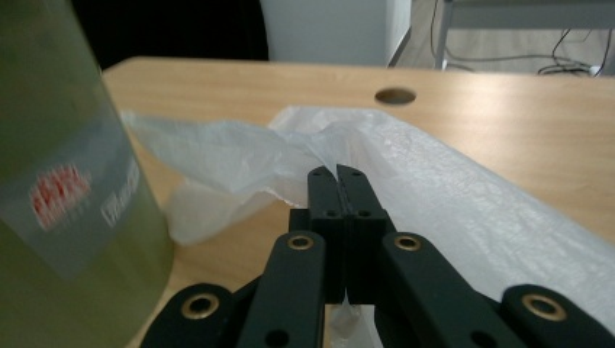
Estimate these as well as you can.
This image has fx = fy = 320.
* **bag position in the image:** (377,155)
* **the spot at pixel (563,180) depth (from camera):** 9.8 inches
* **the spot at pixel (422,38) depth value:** 87.3 inches
